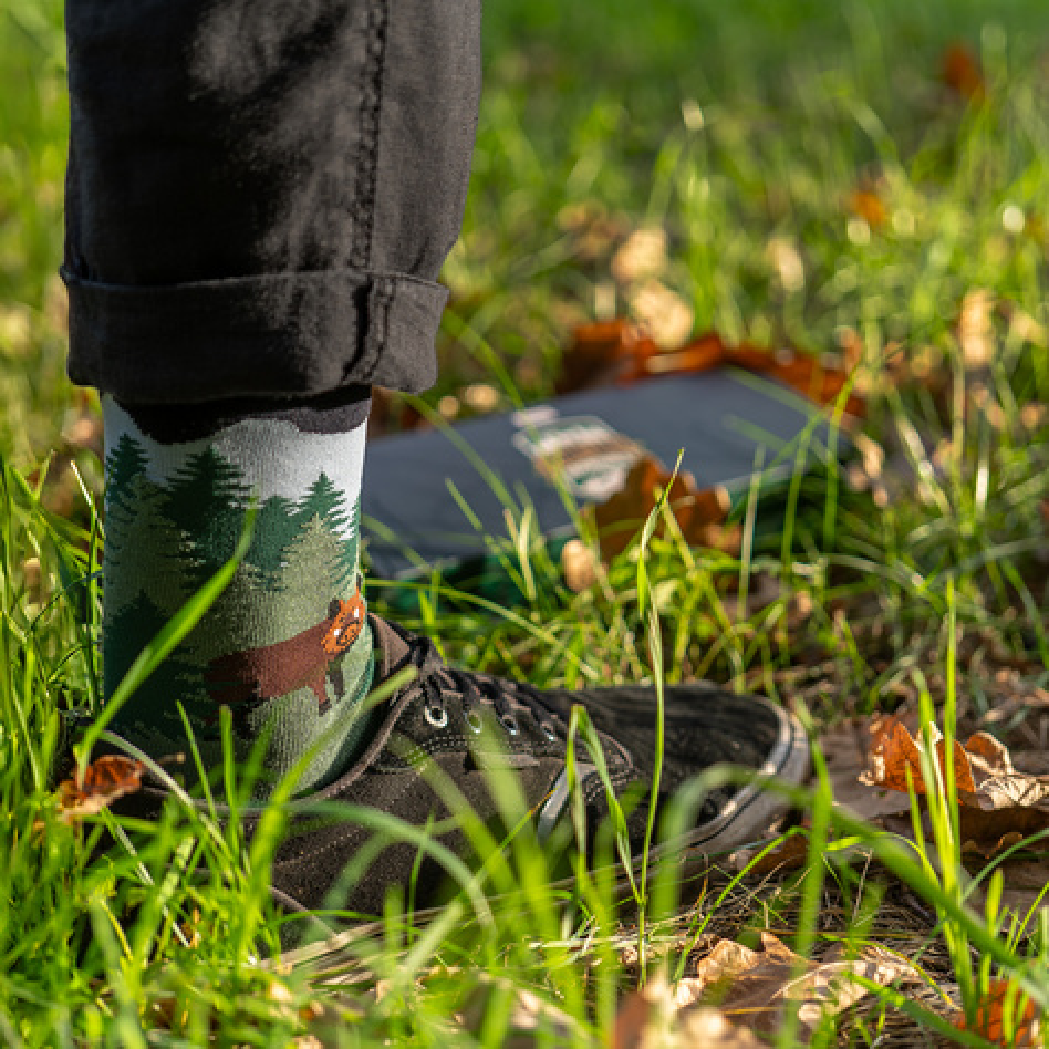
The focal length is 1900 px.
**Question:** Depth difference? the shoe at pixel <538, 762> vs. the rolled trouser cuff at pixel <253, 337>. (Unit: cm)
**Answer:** 13.5 centimeters.

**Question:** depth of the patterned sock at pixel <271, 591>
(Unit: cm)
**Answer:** 69.2 centimeters.

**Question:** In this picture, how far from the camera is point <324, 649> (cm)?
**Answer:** 71.4 centimeters.

